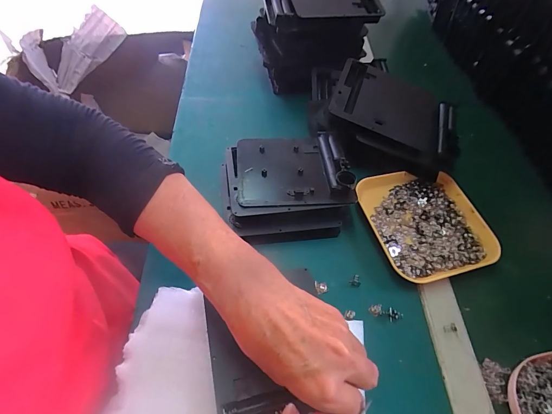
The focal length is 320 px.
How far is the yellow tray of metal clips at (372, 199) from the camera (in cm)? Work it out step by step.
Opposite edges: (396, 171), (449, 277)
Physical size ≈ 14.7 cm
Size in pixels = √((449 - 396)² + (277 - 171)²) = 119 px
Depth = focal length × physical size / size in pixels = 320 × 14.7 / 119 = 39.5 cm
